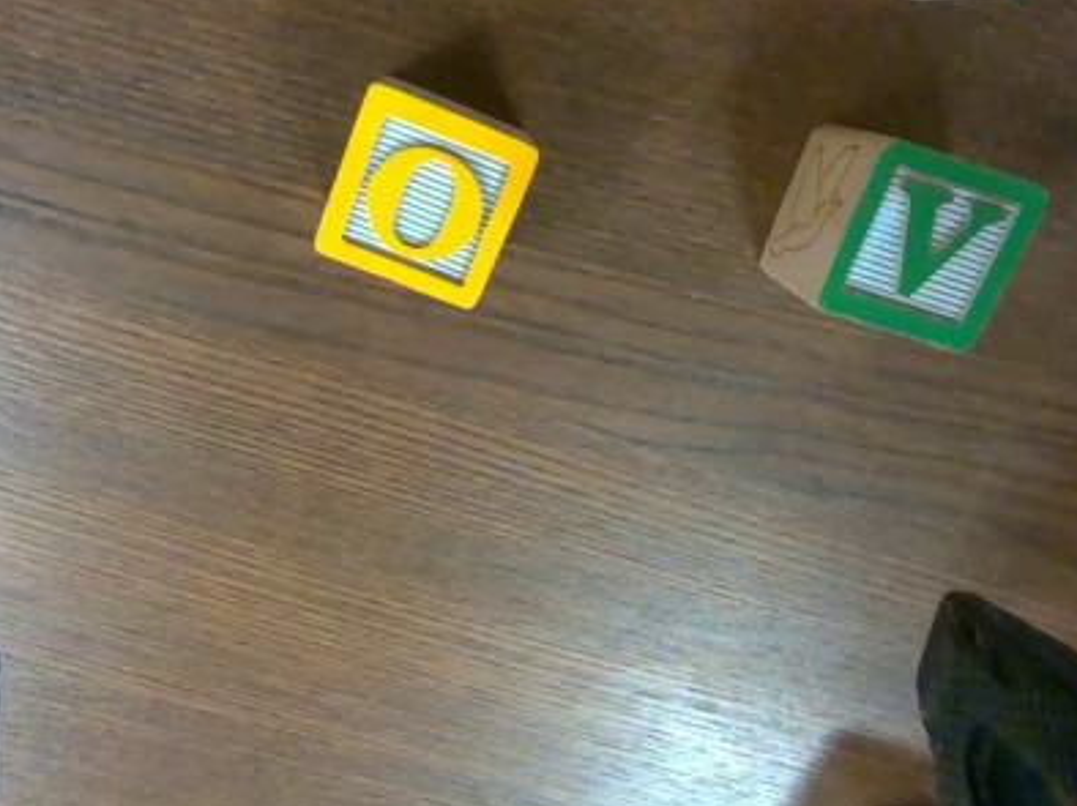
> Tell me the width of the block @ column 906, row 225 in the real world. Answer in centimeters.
Around 4.0 centimeters across.
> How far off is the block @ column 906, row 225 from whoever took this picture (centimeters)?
The camera is 14.8 centimeters from the block @ column 906, row 225.
